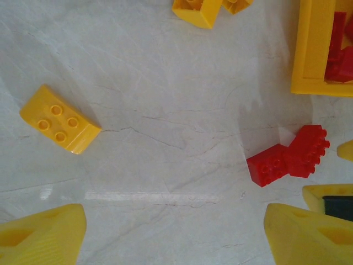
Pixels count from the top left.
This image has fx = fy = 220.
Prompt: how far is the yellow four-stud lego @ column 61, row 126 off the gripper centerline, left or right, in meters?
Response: left by 0.096 meters

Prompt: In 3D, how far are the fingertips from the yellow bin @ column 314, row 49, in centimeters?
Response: approximately 21.4 centimeters

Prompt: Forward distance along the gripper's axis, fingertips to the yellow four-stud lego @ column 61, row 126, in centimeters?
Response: approximately 9.9 centimeters

